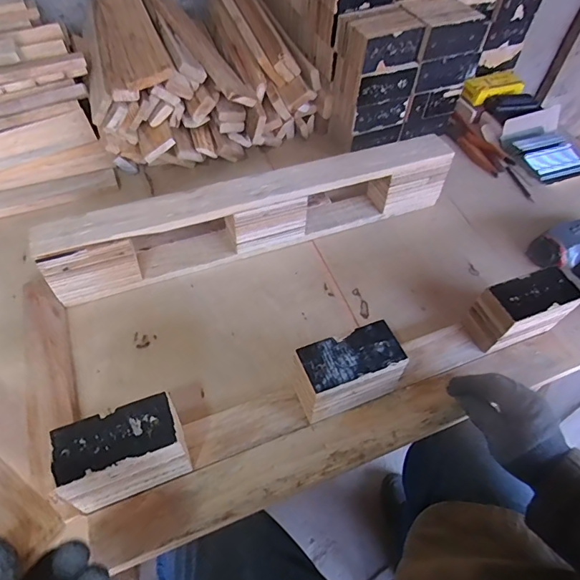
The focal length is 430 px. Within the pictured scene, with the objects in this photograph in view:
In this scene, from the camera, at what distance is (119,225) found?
1.906 feet

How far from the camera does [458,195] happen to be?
797 millimetres

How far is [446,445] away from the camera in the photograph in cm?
65.6

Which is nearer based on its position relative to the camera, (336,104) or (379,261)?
(379,261)

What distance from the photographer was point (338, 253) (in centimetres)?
71.6

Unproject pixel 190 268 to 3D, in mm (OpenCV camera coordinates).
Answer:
(-156, -33, 679)

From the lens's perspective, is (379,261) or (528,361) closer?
(528,361)

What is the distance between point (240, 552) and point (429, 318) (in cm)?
41.0

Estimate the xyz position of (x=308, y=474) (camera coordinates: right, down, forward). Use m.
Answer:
(0.021, 0.212, 0.495)

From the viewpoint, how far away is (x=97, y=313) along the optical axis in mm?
621

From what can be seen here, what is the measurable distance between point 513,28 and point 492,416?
2.576 feet

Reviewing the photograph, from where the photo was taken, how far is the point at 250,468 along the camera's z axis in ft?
1.624

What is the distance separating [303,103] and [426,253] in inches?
13.91

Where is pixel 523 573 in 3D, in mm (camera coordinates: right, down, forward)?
(242, 294, 447)

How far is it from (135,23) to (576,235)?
81.6cm

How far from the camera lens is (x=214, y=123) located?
794 millimetres

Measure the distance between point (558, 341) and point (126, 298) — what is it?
630mm

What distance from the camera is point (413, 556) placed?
0.488 m

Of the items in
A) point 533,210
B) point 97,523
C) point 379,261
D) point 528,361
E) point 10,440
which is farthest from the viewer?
point 533,210

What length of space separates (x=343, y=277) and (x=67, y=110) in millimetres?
561

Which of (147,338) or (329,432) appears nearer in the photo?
(329,432)

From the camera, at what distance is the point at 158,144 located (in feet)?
2.361

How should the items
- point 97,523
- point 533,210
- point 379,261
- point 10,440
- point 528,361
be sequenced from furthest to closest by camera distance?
point 533,210, point 379,261, point 528,361, point 10,440, point 97,523
